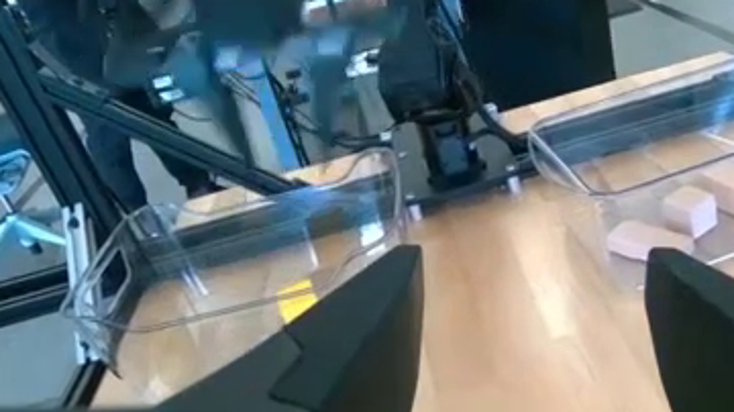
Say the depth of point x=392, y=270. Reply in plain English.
From the lens, point x=392, y=270 is about 98 mm away.
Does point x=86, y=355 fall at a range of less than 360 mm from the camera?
no
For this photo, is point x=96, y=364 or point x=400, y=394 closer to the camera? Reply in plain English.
When point x=96, y=364 and point x=400, y=394 are compared by distance to the camera, the closer is point x=400, y=394.
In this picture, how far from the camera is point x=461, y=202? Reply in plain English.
Point x=461, y=202 has a depth from the camera of 678 mm.
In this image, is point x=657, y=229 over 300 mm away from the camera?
yes
